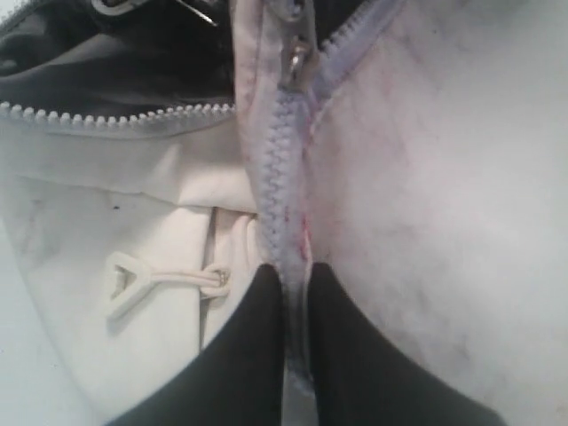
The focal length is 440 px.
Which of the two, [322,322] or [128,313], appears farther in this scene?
[128,313]

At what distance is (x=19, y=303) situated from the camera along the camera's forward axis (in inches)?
6.97

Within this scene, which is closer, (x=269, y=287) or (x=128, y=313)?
(x=269, y=287)

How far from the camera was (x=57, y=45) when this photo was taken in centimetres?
16.6

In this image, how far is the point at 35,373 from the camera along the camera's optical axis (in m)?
0.174

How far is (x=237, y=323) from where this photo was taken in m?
0.089

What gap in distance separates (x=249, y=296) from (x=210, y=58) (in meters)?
0.103

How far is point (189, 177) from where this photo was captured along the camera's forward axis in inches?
6.36

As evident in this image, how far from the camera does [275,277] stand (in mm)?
107

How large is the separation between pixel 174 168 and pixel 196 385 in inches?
4.12

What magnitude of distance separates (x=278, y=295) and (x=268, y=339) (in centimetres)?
1.7

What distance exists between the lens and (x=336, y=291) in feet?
0.326

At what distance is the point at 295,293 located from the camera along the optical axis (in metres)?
0.102

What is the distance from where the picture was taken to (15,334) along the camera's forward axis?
0.178 metres

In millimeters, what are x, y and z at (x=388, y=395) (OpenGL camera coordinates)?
(15, -29, -62)

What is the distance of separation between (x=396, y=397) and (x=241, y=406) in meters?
0.022

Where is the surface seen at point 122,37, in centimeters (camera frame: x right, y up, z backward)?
(-6.0, 5.8, -16.5)

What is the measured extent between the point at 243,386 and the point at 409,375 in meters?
0.026

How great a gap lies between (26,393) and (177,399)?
0.152 m

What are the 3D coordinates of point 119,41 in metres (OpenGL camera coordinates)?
(-0.061, 0.057, -0.165)
